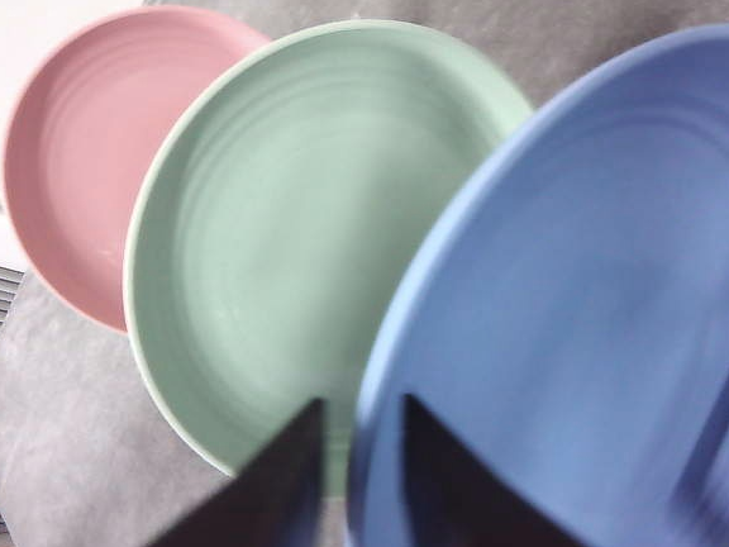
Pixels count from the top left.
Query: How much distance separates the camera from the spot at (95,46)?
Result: Looks like 31.4 cm.
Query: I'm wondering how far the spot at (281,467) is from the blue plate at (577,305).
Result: About 10.4 cm apart.
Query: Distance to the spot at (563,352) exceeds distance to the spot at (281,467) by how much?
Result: 7.4 cm.
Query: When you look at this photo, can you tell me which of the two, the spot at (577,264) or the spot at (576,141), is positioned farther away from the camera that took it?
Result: The spot at (577,264), I'd say.
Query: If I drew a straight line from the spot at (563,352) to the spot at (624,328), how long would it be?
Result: It comes to 2.4 cm.
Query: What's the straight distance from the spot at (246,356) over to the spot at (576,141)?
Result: Estimated: 15.7 cm.
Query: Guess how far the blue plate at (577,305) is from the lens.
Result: Approximately 16.0 cm.
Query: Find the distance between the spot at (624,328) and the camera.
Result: 17.3 cm.
